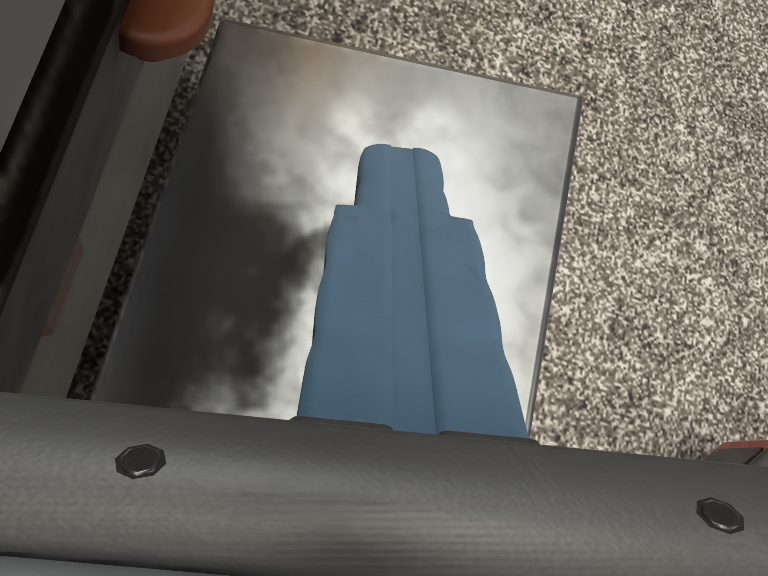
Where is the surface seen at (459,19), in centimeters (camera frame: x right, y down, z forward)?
(13.3, -47.2, 129.3)

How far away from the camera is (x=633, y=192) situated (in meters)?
1.318

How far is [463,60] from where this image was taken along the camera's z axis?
127.5cm

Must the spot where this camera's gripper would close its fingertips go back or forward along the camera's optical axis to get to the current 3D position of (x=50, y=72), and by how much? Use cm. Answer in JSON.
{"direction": "forward", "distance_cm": 7.5}

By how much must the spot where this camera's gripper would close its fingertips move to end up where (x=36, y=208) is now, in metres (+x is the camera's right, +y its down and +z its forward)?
(-0.131, -0.001, 0.063)

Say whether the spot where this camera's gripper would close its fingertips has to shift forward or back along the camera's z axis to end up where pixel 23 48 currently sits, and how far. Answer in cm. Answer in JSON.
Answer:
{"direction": "back", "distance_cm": 2.3}

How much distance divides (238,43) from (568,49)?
70.3 cm

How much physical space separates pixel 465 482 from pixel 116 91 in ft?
1.030

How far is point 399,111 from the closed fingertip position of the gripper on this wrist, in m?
0.695

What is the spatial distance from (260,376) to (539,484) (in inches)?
28.25

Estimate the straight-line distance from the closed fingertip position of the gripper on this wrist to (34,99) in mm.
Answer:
159

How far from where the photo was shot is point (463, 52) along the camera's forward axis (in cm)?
127.9

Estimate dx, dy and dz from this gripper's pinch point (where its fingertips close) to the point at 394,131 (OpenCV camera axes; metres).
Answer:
(0.009, -0.157, 0.662)

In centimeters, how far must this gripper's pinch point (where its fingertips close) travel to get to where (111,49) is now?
16.5

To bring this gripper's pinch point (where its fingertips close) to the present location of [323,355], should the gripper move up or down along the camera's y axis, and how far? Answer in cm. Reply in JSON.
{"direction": "down", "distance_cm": 3.8}

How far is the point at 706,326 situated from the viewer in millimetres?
1297

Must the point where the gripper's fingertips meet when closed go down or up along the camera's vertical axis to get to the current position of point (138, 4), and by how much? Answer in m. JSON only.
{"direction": "up", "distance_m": 0.091}

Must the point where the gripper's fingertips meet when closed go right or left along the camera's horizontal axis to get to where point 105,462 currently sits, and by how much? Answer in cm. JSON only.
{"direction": "left", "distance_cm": 3.0}

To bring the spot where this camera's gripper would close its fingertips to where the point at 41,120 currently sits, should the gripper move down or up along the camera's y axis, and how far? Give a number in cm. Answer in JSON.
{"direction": "up", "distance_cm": 3.5}

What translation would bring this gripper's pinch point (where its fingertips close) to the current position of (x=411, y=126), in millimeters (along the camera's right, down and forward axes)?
(29, -163, 665)
